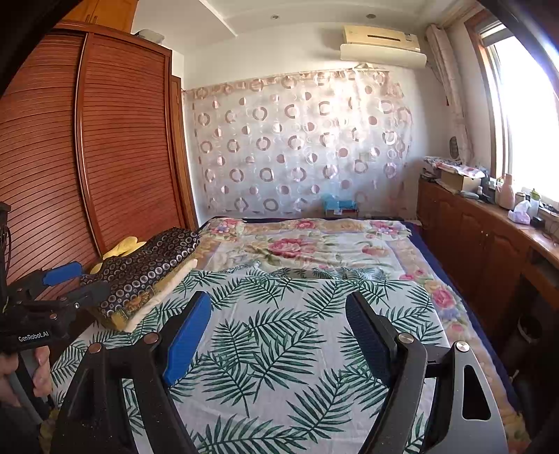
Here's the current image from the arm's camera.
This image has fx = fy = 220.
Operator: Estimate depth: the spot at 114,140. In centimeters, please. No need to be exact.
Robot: 73 centimeters
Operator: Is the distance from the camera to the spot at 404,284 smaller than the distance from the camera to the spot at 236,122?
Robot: yes
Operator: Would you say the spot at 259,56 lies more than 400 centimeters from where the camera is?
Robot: no
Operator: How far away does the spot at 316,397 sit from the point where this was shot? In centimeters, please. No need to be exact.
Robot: 21 centimeters
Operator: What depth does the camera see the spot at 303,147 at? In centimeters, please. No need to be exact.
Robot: 192 centimeters
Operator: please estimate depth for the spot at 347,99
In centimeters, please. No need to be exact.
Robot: 164 centimeters
